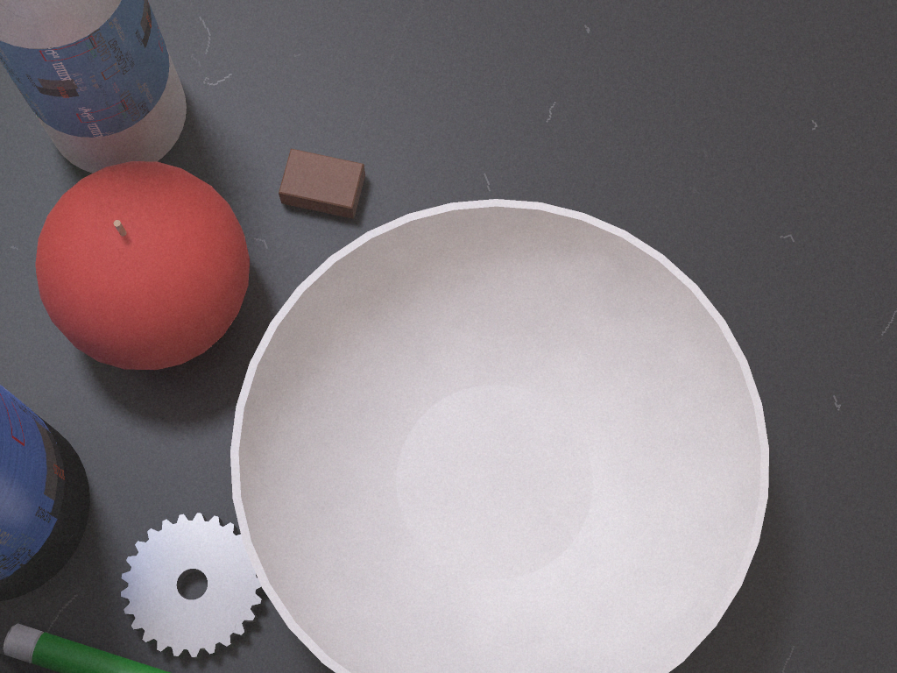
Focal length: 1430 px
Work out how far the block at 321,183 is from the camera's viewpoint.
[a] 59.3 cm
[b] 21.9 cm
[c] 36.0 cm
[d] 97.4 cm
[a]

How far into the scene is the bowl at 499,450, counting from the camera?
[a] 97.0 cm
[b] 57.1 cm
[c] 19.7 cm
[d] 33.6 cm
[b]

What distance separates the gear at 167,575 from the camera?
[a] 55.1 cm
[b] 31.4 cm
[a]

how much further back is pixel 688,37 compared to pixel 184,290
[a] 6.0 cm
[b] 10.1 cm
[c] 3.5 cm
[b]

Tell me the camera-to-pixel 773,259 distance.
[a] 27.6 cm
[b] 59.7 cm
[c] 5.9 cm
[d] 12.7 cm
[b]

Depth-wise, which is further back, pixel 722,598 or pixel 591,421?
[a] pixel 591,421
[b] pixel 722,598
[a]

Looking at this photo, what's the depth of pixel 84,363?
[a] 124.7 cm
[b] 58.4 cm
[b]

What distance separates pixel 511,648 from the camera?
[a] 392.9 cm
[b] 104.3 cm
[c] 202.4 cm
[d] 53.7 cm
[d]

